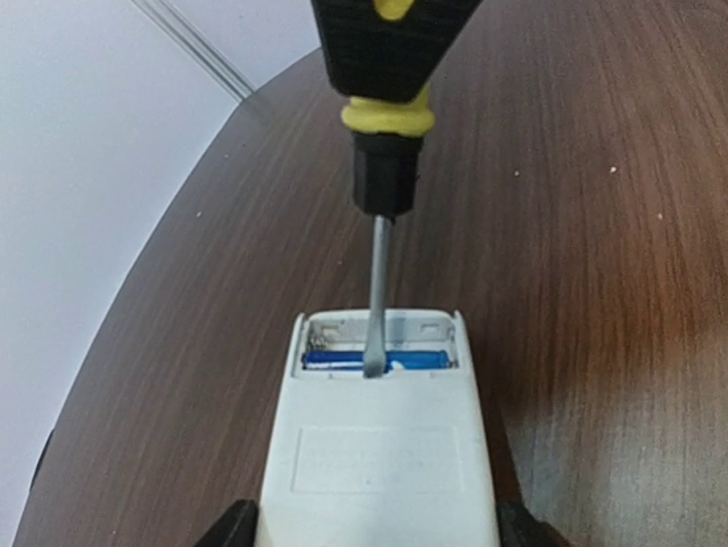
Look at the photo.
The white remote control seen at (379, 479) sits 9.1cm from the camera.
Straight-line distance, the white remote control seen at (379, 479) to point (142, 112): 67.7cm.
Seen from the camera, point (73, 432) lies at a depth of 35.0cm.
Point (142, 112) is more remote from the camera than point (238, 170) by 15.1cm.
The segment joining point (73, 432) and point (321, 133) has a length of 36.1cm.
The range from the camera to point (86, 529) is 23.3cm.
Looking through the camera, point (602, 166) is about 14.7cm away.
